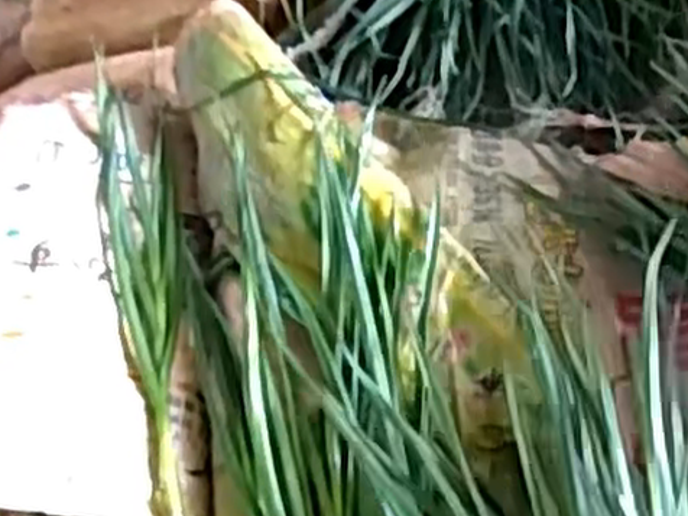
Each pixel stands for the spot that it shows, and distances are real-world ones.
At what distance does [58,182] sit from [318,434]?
27.8 centimetres

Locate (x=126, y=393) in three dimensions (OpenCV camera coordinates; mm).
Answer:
(-126, 79, 651)

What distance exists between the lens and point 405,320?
2.179 ft

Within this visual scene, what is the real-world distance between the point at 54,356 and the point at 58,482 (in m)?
0.10

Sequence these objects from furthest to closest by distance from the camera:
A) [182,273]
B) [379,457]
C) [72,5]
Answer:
[72,5] → [182,273] → [379,457]

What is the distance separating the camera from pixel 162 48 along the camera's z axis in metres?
0.90

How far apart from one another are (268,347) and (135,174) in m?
0.21

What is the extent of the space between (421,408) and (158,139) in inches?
12.84

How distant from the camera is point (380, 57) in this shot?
1.00 metres

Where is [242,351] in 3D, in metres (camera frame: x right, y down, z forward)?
(-0.059, 0.055, 0.651)

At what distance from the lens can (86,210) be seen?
0.75 metres

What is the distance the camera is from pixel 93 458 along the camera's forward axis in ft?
1.99

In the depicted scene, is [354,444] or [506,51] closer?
[354,444]

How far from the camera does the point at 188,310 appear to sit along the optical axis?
0.70 metres

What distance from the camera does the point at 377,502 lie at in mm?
590

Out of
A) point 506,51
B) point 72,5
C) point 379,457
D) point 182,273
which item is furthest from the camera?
point 72,5

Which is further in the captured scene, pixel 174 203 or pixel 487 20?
pixel 487 20

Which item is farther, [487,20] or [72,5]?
[72,5]

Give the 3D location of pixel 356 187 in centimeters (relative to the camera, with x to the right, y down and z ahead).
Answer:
(0.8, -4.6, 72.9)

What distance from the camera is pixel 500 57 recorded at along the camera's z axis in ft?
3.10

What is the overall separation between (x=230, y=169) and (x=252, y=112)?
59 millimetres

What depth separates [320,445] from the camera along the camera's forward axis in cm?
61.3
